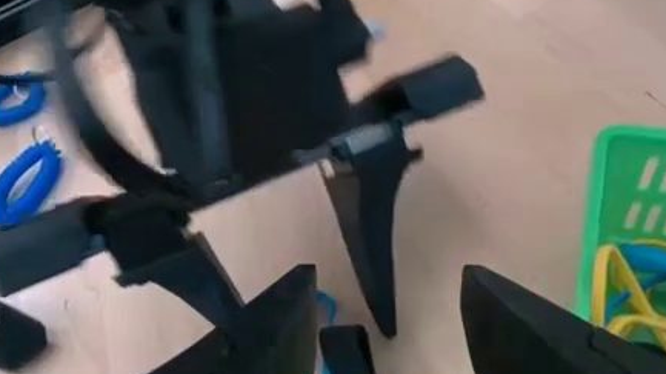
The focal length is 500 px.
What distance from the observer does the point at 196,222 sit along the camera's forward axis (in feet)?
0.906

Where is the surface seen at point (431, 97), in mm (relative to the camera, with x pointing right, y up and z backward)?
(36, 33, -183)

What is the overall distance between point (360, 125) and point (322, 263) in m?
0.084

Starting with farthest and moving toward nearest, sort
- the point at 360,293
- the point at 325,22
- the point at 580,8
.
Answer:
the point at 580,8 > the point at 360,293 > the point at 325,22

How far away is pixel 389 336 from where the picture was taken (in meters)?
0.211

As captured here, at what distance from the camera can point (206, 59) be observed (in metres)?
0.134

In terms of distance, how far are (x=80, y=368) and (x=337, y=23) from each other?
213 mm

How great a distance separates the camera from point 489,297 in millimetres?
89

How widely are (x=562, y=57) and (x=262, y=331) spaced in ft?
0.846

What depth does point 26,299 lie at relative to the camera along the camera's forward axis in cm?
28.1

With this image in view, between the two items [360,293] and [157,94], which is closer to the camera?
[157,94]

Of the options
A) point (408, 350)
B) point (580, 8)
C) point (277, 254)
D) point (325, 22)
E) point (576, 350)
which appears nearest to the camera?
point (576, 350)

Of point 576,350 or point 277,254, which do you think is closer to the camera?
point 576,350

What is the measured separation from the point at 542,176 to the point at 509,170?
1.5 cm

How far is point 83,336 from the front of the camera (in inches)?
10.10

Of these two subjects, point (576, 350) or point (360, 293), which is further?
point (360, 293)

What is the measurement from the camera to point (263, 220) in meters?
0.265

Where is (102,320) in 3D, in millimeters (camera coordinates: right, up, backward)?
(-119, -69, -259)

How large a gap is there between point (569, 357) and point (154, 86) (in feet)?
0.406

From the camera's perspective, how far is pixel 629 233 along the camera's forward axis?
0.202m

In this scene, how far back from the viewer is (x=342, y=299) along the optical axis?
22.9 centimetres

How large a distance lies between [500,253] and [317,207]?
94 millimetres

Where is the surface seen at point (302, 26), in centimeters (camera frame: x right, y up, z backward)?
(-0.8, 4.2, -13.4)
